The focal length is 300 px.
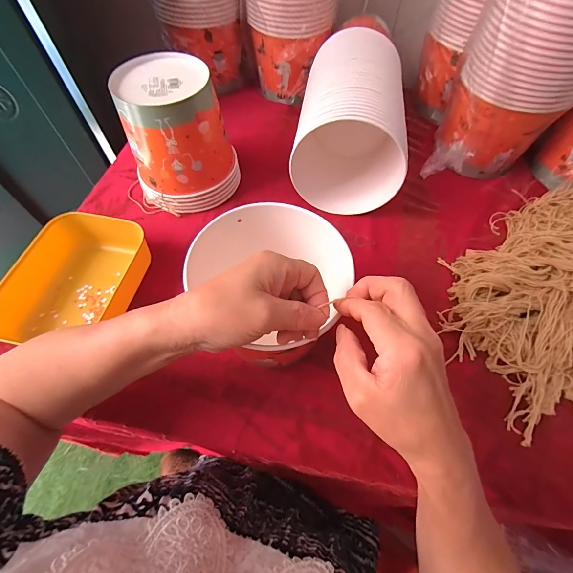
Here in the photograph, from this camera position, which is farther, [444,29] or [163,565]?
[444,29]

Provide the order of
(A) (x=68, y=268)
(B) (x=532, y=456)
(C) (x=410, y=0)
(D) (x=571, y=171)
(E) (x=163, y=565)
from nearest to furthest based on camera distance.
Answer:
(E) (x=163, y=565) < (B) (x=532, y=456) < (A) (x=68, y=268) < (D) (x=571, y=171) < (C) (x=410, y=0)

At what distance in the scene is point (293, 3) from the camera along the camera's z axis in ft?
1.686

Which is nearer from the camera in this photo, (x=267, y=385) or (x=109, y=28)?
(x=267, y=385)

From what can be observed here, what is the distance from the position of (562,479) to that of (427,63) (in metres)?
0.691

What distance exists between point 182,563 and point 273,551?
7.8 cm

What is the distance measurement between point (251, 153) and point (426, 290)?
410 millimetres

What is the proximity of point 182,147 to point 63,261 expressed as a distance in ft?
0.779

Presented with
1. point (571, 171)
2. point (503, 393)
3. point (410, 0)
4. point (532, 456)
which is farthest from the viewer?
point (410, 0)

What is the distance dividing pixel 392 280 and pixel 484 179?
47.0 centimetres

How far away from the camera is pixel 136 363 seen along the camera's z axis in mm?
247

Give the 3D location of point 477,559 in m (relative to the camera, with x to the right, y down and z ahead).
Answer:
(0.135, 0.192, 0.214)

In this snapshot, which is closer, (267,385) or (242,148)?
(267,385)

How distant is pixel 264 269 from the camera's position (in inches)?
8.59

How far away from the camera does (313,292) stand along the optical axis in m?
0.247

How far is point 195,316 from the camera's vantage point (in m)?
0.206

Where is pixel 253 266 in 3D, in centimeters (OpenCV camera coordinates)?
(-2.4, -1.4, 21.6)

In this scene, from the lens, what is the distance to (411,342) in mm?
196

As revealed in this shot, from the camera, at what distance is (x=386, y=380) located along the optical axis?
0.658ft

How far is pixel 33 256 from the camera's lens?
1.316ft

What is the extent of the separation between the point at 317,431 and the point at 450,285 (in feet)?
0.914

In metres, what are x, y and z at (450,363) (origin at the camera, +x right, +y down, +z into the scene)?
(0.208, 0.098, 0.386)

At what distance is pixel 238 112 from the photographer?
0.682 m
